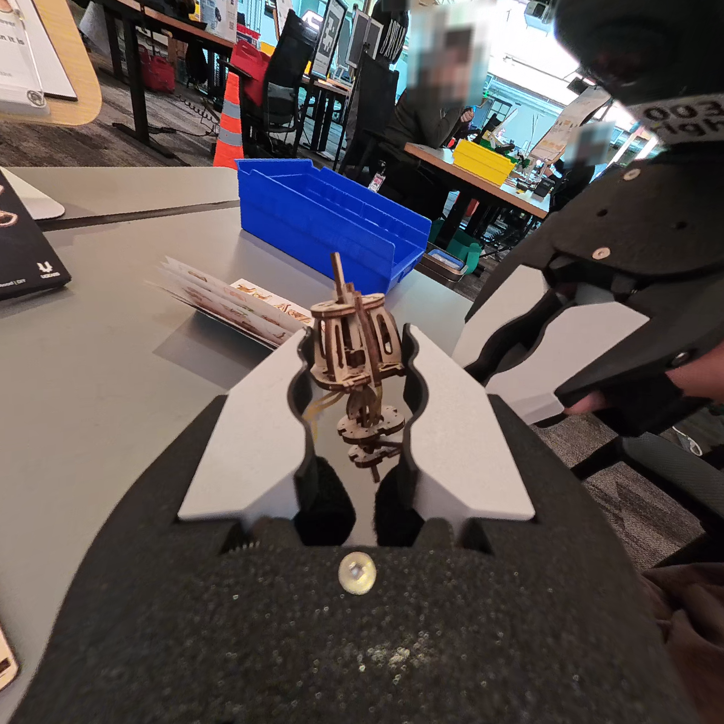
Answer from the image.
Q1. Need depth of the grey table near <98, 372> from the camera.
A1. 25.9 cm

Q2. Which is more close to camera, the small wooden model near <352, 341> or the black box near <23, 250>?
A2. the small wooden model

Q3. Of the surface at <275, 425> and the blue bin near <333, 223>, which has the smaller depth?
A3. the surface at <275, 425>

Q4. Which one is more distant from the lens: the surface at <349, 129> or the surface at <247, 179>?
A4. the surface at <349, 129>

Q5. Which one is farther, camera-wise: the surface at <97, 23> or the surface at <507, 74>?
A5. the surface at <507, 74>

